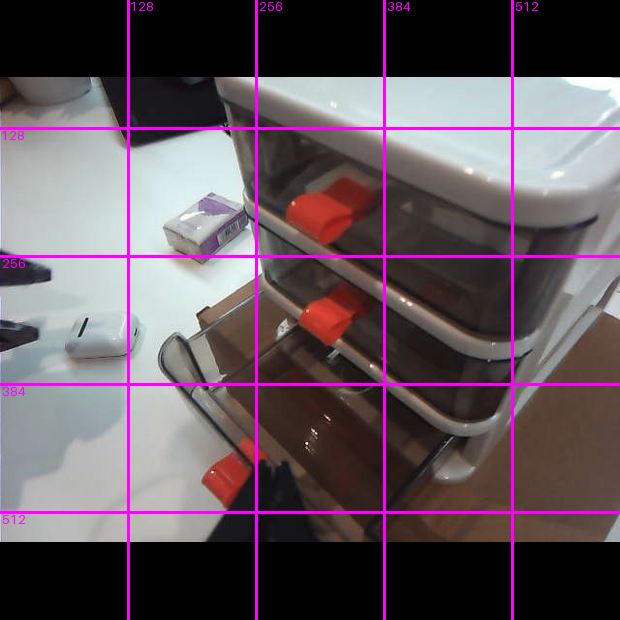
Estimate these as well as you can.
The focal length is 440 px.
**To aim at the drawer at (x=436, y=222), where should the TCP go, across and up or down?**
0.040 m right / 0.040 m up

